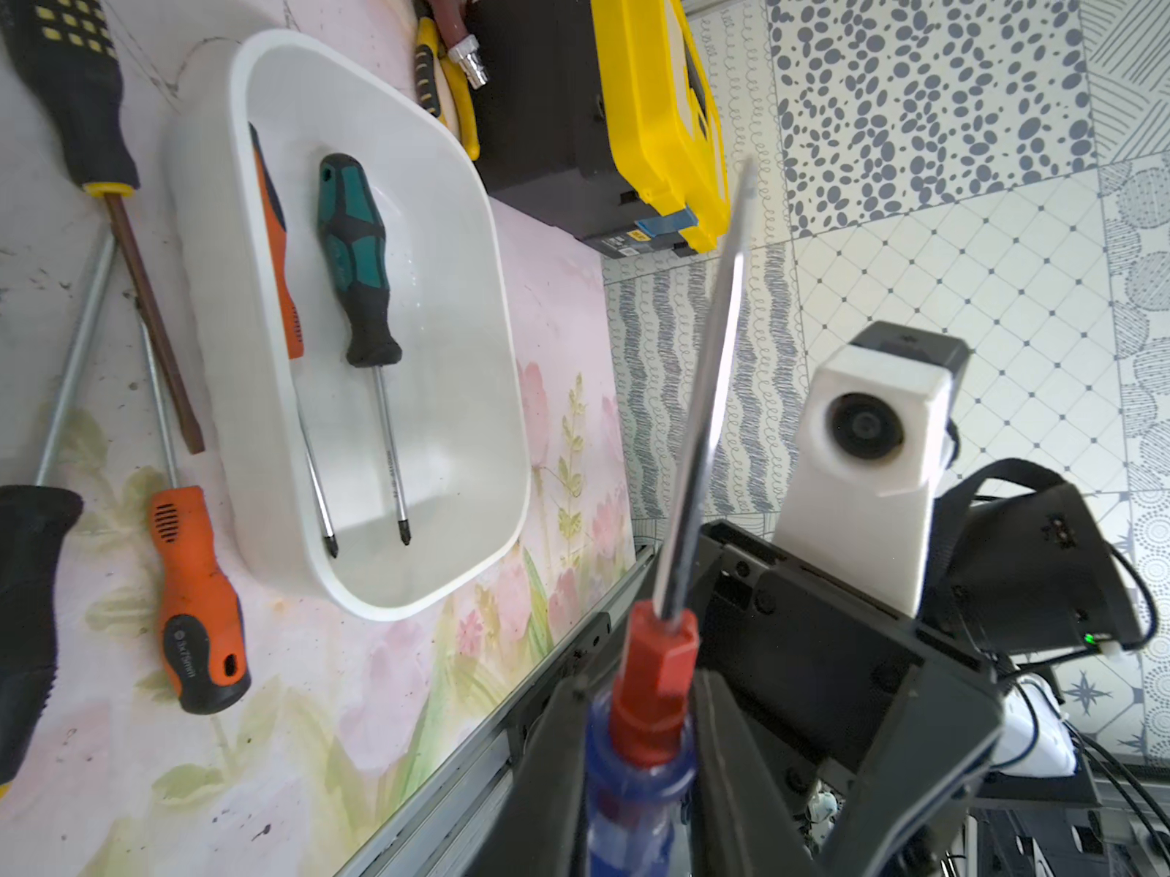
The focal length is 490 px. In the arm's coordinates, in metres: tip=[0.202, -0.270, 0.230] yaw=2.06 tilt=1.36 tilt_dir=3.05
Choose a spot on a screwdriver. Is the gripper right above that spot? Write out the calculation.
Screwdriver: at (351, 224)
Going straight down, the gripper lands at: (36, 707)
Error right in the image ~ 0.016 m
Error up in the image ~ 0.215 m
Image right, in the arm's axes = (cos(yaw), sin(yaw)) = (cos(2.06), sin(2.06)) = (-0.470, 0.883)
Image up, in the arm's axes = (-sin(yaw), cos(yaw)) = (-0.883, -0.470)
Move = error right * image right + error up * image up = 0.016 * (-0.470, 0.883) + 0.215 * (-0.883, -0.470) = (-0.197, -0.087) m
New position = tip + move = (0.202, -0.270) + (-0.197, -0.087) = (0.005, -0.357) m
Length of the move = sqrt((-0.197)**2 + (-0.087)**2) = 0.215 m
Lined up (within 0.02 m)? 0.215 >= 0.02, so no
